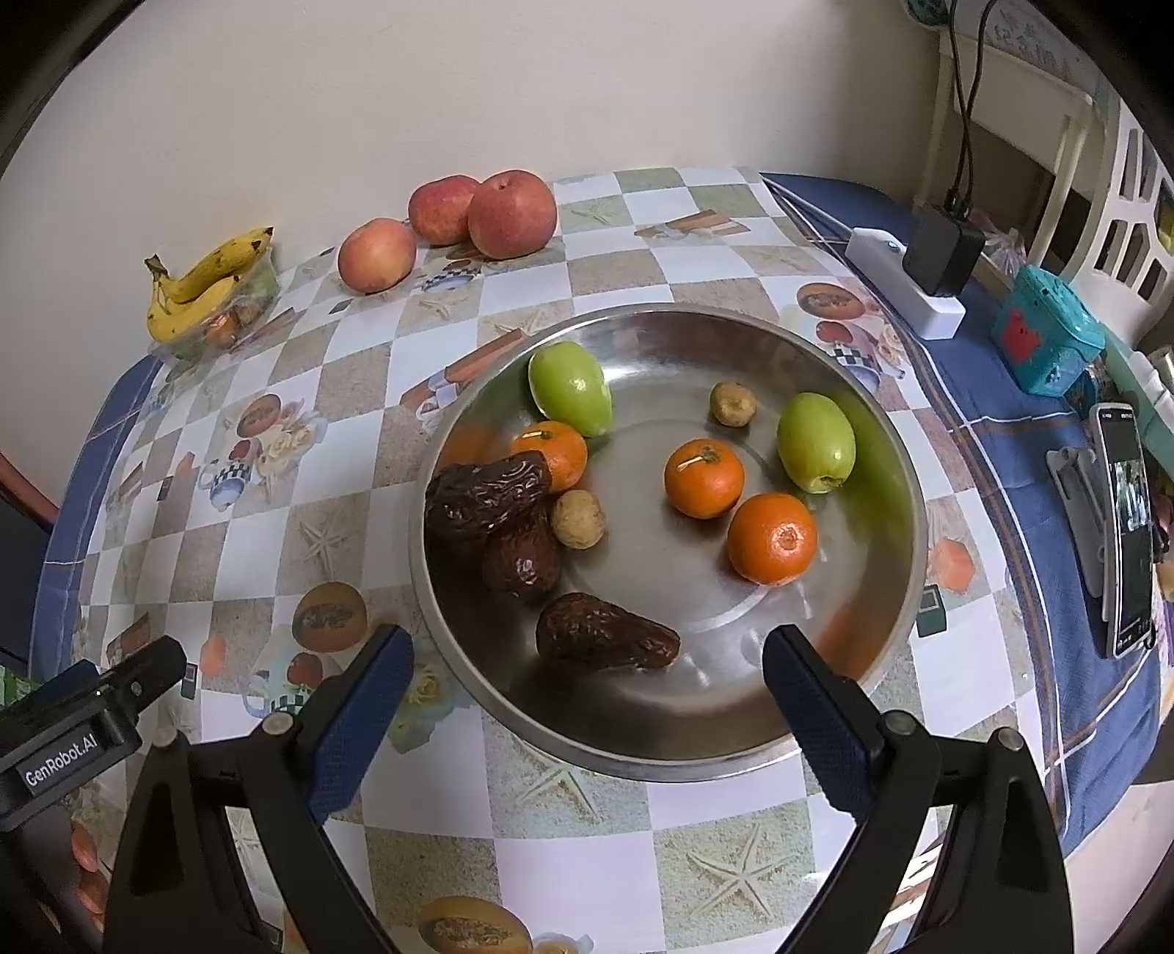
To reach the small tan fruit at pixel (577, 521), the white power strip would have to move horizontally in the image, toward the left.
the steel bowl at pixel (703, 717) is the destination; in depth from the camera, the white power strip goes closer
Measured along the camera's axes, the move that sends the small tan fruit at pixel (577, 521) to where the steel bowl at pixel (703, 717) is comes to 5 cm to the right, 8 cm down and 3 cm back.
